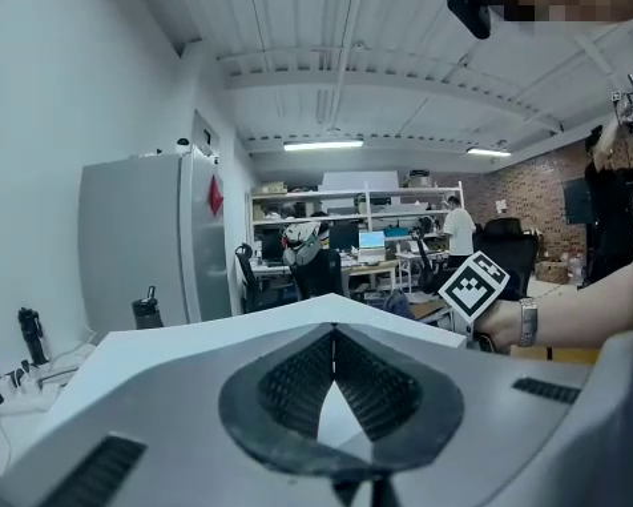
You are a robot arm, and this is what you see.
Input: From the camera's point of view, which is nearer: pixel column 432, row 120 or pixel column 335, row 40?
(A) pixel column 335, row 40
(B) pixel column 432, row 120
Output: A
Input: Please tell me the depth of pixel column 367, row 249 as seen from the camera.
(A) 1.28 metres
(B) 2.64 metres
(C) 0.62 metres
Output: B
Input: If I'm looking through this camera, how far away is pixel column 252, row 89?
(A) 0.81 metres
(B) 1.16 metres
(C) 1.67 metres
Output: C
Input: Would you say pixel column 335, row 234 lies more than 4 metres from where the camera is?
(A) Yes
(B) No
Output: B
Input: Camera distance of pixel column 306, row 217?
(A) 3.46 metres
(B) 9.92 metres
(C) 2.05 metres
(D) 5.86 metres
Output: A
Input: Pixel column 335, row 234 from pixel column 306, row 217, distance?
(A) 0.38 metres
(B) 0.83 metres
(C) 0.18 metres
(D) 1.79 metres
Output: B
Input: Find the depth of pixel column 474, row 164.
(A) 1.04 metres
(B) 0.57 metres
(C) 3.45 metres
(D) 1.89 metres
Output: C
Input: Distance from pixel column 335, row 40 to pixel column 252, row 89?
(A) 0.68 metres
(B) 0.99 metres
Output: B
